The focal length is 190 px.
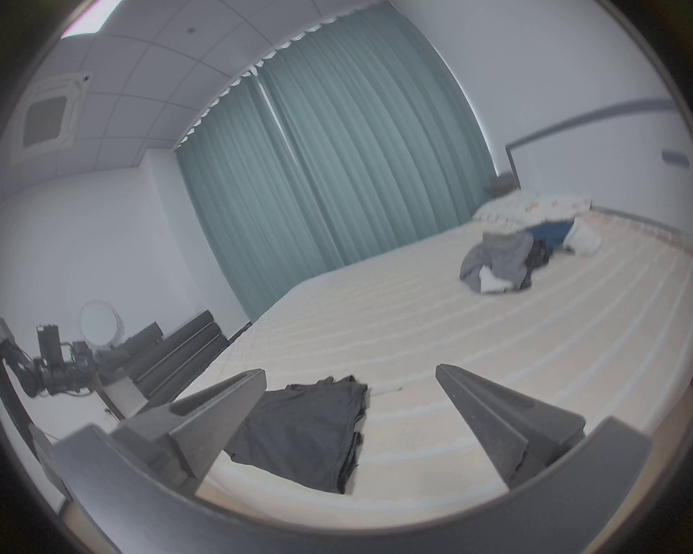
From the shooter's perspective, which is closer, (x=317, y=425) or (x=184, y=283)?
(x=317, y=425)

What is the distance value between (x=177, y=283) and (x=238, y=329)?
3.416ft

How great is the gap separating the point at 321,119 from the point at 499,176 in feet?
5.46

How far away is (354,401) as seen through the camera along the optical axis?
0.32 m

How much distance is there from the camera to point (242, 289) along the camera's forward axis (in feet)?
7.61

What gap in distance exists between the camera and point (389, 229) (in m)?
1.66

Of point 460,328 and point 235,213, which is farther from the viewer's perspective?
point 235,213

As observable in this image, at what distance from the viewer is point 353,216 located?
169.5 cm

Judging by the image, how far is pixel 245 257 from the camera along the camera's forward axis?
2.12 metres

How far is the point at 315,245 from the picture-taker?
187.2 cm

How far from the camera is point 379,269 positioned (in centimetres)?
108.7

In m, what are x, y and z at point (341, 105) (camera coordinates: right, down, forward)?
(-0.042, -1.541, 1.315)

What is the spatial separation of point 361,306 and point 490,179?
1.68 m

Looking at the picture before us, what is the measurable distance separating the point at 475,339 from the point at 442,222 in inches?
57.55

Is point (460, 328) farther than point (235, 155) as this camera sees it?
No

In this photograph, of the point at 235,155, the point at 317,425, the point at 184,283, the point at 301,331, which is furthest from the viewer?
the point at 184,283

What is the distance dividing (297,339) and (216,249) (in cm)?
226.0

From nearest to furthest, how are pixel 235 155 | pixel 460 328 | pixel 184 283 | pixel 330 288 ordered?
pixel 460 328 → pixel 330 288 → pixel 235 155 → pixel 184 283

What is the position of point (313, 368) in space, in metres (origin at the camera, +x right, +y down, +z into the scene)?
(-0.091, 0.257, 0.493)

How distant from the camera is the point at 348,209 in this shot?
1.68 metres

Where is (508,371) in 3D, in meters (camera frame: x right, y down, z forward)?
(0.285, 0.165, 0.242)

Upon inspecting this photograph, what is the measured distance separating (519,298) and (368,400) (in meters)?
0.45

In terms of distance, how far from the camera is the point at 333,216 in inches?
68.35
